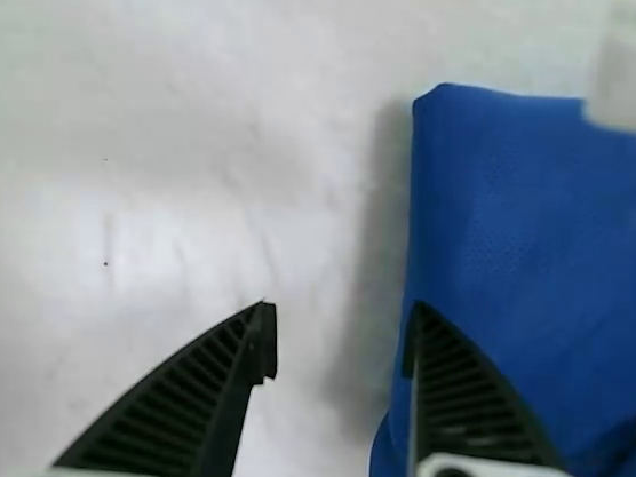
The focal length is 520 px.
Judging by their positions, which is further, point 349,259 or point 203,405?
point 349,259

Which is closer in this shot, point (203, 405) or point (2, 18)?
point (203, 405)

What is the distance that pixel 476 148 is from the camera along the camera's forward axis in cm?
14.1

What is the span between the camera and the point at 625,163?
14.8cm

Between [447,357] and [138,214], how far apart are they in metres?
0.103

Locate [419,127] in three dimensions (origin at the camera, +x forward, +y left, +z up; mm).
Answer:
(145, -28, 31)

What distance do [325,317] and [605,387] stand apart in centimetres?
9.1

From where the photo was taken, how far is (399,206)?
165 millimetres

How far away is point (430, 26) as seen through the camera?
144 mm

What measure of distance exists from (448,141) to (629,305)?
77mm

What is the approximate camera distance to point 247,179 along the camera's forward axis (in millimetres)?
158

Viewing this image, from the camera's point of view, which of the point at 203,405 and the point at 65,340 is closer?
the point at 203,405

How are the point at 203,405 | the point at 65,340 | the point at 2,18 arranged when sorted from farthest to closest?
1. the point at 65,340
2. the point at 2,18
3. the point at 203,405

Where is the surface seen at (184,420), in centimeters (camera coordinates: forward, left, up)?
(9.0, 2.3, -3.2)

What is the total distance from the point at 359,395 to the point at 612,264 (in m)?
0.096

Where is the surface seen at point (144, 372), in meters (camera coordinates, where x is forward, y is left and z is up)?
(0.186, 0.063, -0.049)

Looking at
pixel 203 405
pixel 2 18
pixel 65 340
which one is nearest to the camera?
pixel 203 405

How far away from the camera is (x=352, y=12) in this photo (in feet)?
0.463

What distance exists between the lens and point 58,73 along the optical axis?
14.3 centimetres

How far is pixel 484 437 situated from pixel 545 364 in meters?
0.088

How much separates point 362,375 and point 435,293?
0.180 ft

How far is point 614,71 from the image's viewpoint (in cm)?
15.4

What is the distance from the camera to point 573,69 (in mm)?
155
